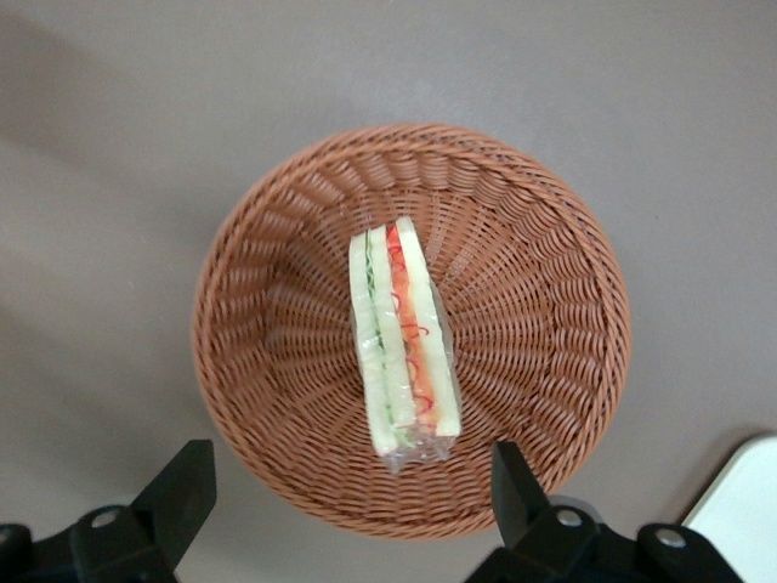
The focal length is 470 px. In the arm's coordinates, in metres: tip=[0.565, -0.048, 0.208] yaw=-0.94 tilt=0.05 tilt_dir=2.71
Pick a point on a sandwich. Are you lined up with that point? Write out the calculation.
Sandwich: pixel (403, 343)
Going straight down, the gripper lands at: (378, 352)
Error right in the image ≈ 0.014 m
Error up in the image ≈ 0.006 m
Image right, in the arm's axes = (cos(yaw), sin(yaw)) = (cos(-0.94), sin(-0.94)) = (0.590, -0.808)
Image up, in the arm's axes = (-sin(yaw), cos(yaw)) = (0.808, 0.590)
Move = error right × image right + error up × image up = 0.014 × (0.590, -0.808) + 0.006 × (0.808, 0.590) = (0.013, -0.008) m
Goal = tip + move = (0.565, -0.048) + (0.013, -0.008) = (0.578, -0.056) m
Length of the move = √(0.013² + (-0.008)²) = 0.015 m
Lined up (within 0.02 m)? 0.015 < 0.02, so yes
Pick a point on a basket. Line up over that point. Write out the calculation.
Basket: pixel (534, 352)
Going straight down, the gripper lands at: (378, 352)
Error right in the image ≈ 0.112 m
Error up in the image ≈ -0.027 m
Image right, in the arm's axes = (cos(yaw), sin(yaw)) = (cos(-0.94), sin(-0.94)) = (0.590, -0.808)
Image up, in the arm's axes = (-sin(yaw), cos(yaw)) = (0.808, 0.590)
Move = error right × image right + error up × image up = 0.112 × (0.590, -0.808) + (-0.027) × (0.808, 0.590) = (0.044, -0.106) m
Goal = tip + move = (0.565, -0.048) + (0.044, -0.106) = (0.609, -0.154) m
Length of the move = √(0.044² + (-0.106)²) = 0.115 m
Already lined up (within 0.02 m)? 0.115 ≥ 0.02, so no
